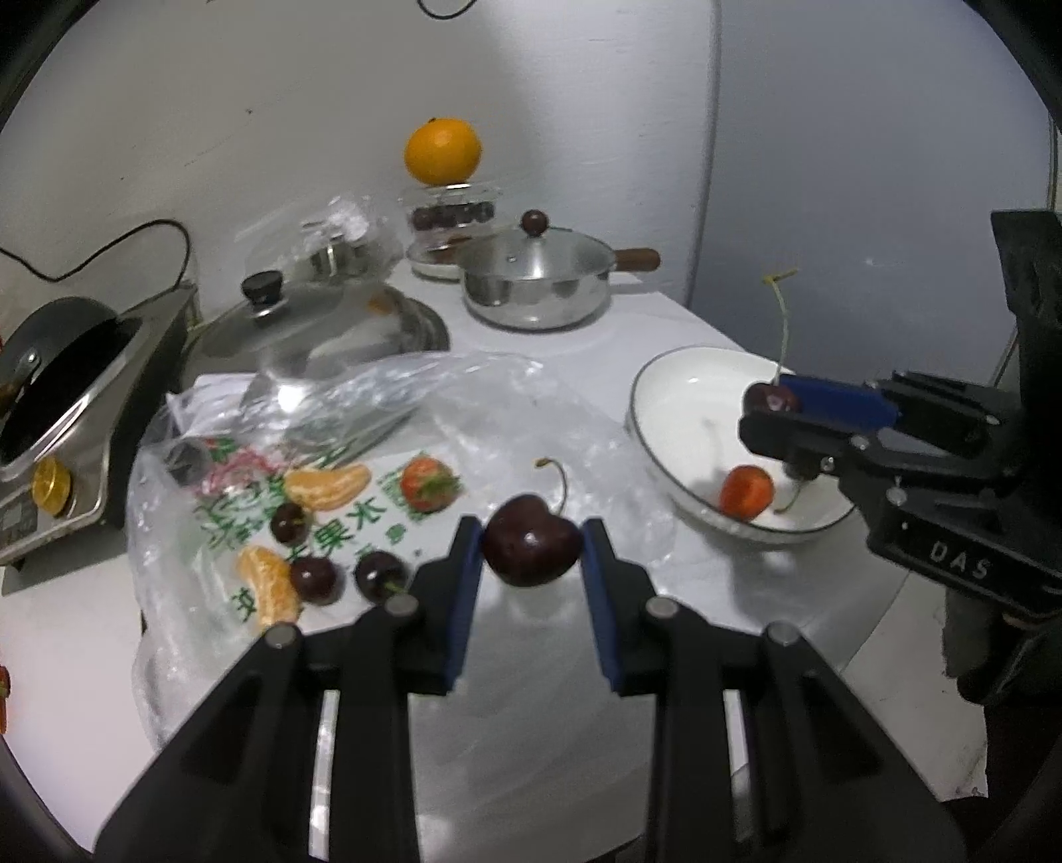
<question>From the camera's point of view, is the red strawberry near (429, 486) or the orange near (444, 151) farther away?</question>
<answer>The more distant is the orange.</answer>
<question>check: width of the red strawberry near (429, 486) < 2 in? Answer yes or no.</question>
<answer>Yes</answer>
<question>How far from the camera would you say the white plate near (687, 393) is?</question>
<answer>Maybe 12.2 in.</answer>
